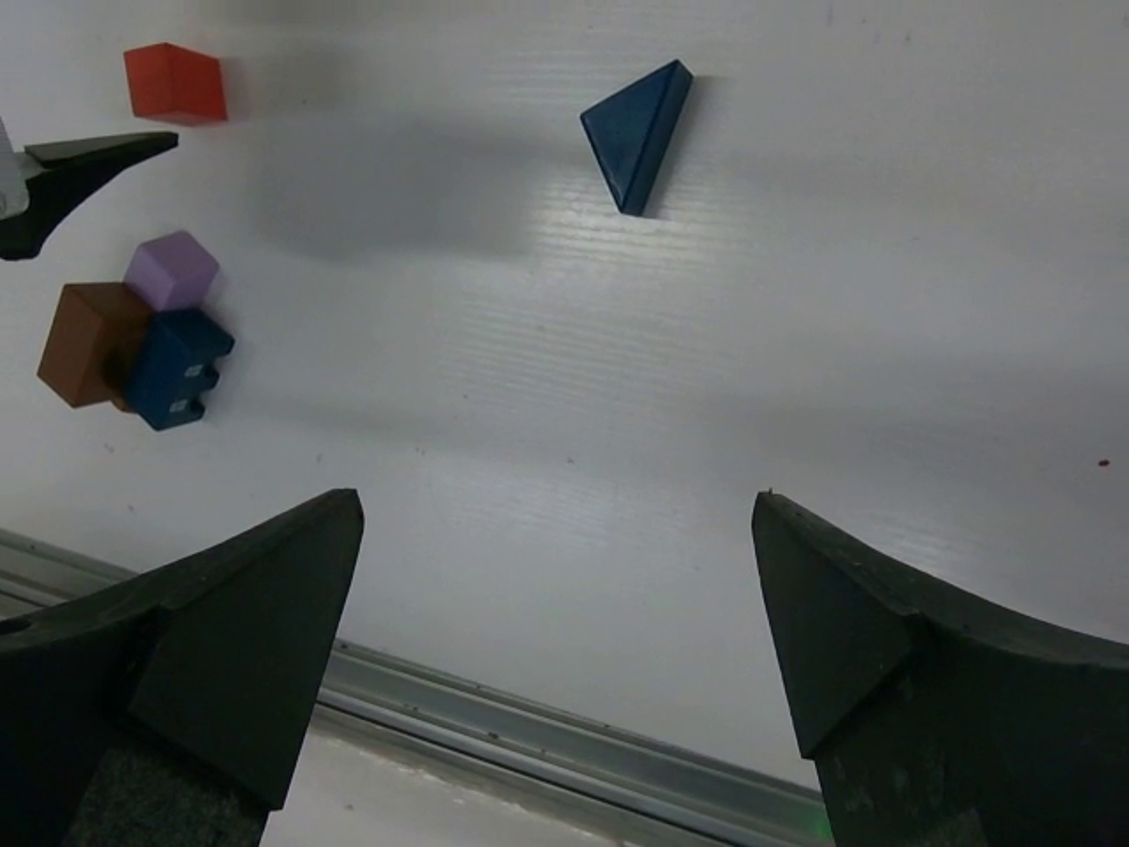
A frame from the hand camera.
Which way across the photo must the notched blue block at [173, 371] be dragged so that it reaches the blue triangular block at [628, 127]? Answer right or left. Answer in JSON.
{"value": "right"}

Looking at this image, is the blue triangular block at [628, 127] placed to the right or the left of the brown block at [99, 325]? Answer in JSON.
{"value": "right"}

In camera-relative terms, what left/right, up/down and forward/back movement carries the brown block at [99, 325] to the position of the pale purple block at [170, 274]? (in metres) Use signs: + is right and down and forward. Answer in JSON.
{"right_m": 0.024, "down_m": -0.029, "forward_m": 0.018}

Up or down in the image: which way must the brown block at [99, 325] move to reach the blue triangular block at [628, 127]? Answer in JSON.
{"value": "up"}

To get the blue triangular block at [628, 127] to the notched blue block at [173, 371], which way does it have to go in the frame: down or up? Answer in JSON.
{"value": "down"}

